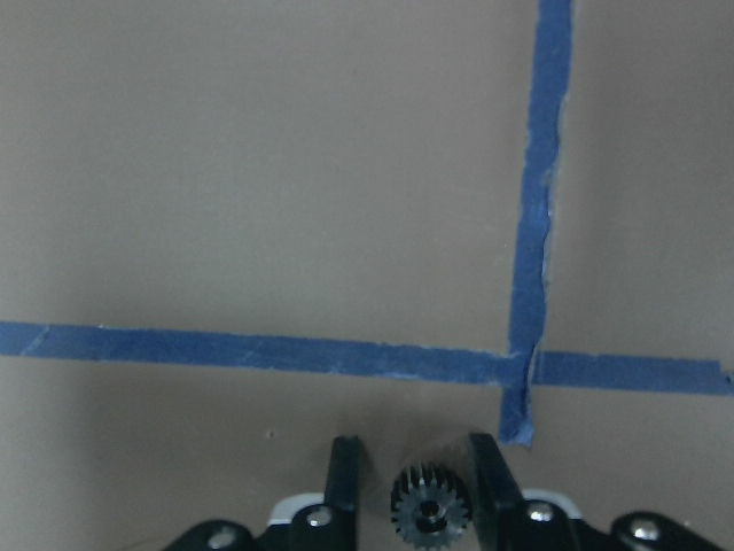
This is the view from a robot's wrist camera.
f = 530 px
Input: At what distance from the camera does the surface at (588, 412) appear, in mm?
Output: 152
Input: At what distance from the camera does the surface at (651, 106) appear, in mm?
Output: 142
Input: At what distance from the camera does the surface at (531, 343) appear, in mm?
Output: 150
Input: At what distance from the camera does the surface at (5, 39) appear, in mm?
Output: 145
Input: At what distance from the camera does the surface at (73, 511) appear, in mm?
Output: 161
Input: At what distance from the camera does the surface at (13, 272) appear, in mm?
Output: 153
